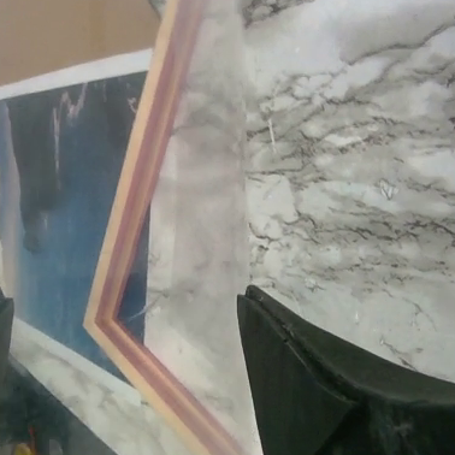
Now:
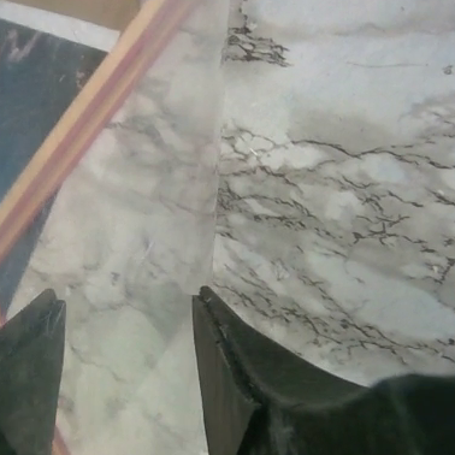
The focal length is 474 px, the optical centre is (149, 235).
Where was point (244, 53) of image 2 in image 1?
[271, 8]
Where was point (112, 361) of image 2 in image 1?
hidden
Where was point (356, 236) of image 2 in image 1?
[454, 121]
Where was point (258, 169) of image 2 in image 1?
[325, 104]
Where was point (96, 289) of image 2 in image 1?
[214, 283]
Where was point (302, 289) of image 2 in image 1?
[418, 197]
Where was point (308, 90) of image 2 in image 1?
[345, 9]
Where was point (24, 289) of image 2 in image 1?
[151, 311]
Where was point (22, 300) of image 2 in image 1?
[152, 321]
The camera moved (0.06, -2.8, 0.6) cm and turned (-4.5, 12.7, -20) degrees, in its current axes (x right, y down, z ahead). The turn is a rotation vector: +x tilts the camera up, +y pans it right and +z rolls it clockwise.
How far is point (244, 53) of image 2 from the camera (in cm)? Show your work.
Same point in image 1: (271, 8)
Lens distortion: small
Without the rotation = (271, 8) rotated by (4.5, -12.7, 20) degrees = (243, 11)
Disparity in y = 11 − 53 = -42 px
Pixels from centre = 11 − 235 = -224 px
Depth = (focal length × move down − pixels from centre × move ahead) / disparity = (474 × (-2.8) − (-224) × 0.6) / (-42) = (-1327.2 − (-134.4)) / (-42) = -1192.8 / (-42) = 28.4 cm
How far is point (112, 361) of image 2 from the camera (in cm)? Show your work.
Same point in image 1: hidden, so can't triangulate
Depth ≈ 31.2 cm
